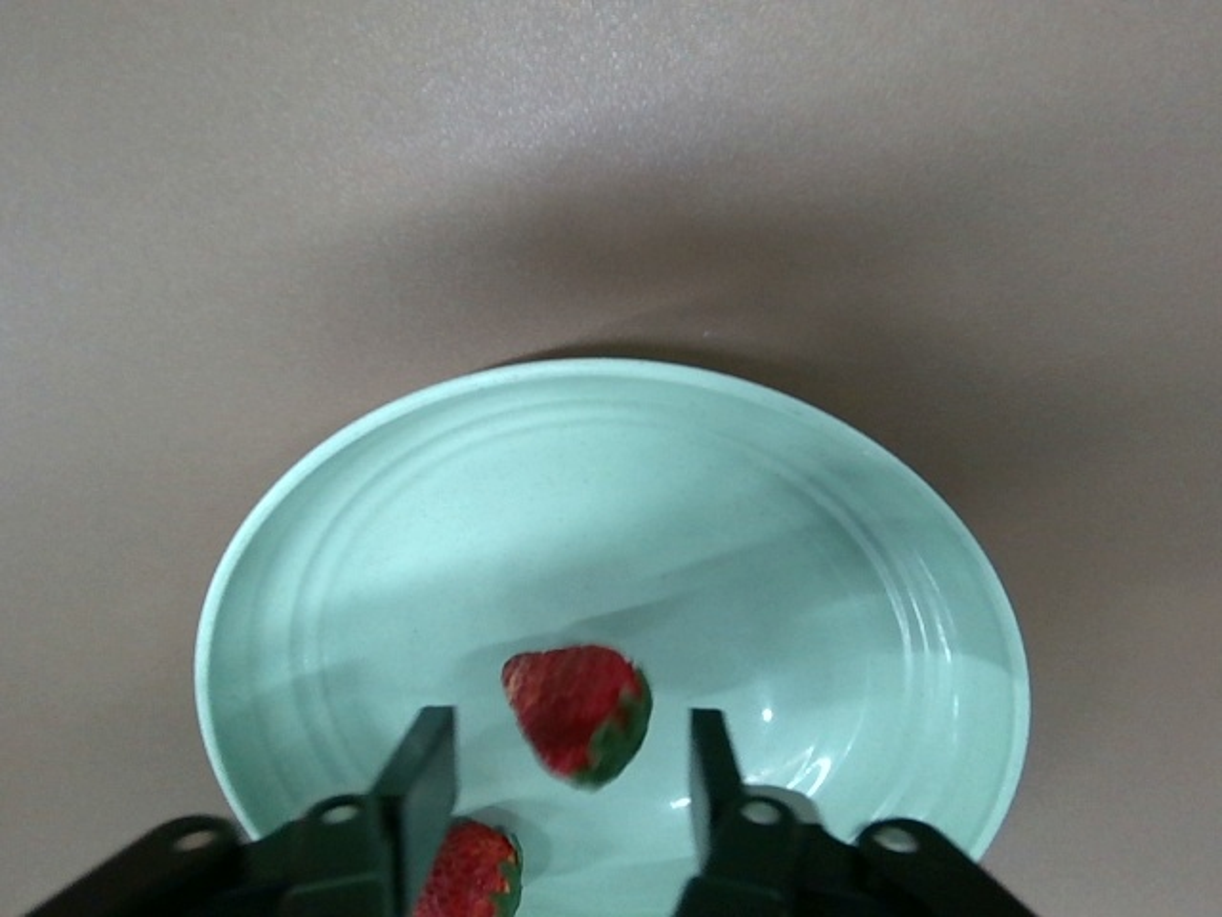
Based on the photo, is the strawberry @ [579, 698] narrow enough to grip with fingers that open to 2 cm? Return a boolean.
false
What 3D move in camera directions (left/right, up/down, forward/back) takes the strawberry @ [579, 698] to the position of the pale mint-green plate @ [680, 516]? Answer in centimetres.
right by 2.3 cm, up by 3.9 cm and forward by 1.2 cm
